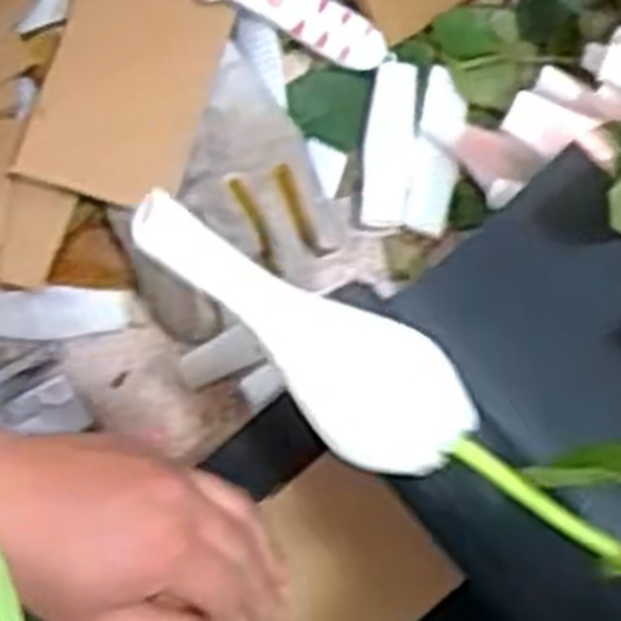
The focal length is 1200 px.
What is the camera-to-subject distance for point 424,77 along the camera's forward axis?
0.630m

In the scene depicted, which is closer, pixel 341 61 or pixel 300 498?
pixel 300 498

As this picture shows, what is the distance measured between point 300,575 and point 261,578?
21 millimetres

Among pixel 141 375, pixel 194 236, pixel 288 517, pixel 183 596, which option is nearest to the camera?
pixel 194 236

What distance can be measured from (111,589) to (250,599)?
8.5 cm

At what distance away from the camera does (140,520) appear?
44.6cm

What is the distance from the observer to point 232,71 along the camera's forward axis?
0.618 metres

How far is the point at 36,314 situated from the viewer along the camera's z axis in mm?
594

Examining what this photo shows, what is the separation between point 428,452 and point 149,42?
399mm

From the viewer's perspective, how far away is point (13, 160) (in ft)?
1.932

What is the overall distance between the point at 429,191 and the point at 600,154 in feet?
0.361

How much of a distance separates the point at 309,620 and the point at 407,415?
0.902ft

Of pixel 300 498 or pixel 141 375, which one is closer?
pixel 300 498

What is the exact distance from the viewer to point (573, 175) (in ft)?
1.753

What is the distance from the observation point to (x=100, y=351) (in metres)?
0.596

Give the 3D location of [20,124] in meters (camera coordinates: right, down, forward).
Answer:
(-0.145, -0.093, 0.594)

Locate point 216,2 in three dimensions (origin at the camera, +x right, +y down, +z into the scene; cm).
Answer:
(-4.8, -15.9, 61.4)

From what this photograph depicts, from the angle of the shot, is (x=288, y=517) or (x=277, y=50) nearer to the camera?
(x=288, y=517)

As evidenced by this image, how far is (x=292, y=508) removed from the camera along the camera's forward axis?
52.5 cm

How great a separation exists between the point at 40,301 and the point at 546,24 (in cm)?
30.9

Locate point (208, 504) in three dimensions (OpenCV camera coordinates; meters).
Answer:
(-0.040, 0.076, 0.474)

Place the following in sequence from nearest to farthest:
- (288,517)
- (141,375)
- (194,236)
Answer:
(194,236) < (288,517) < (141,375)

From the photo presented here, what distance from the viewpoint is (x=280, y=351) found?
25.7cm
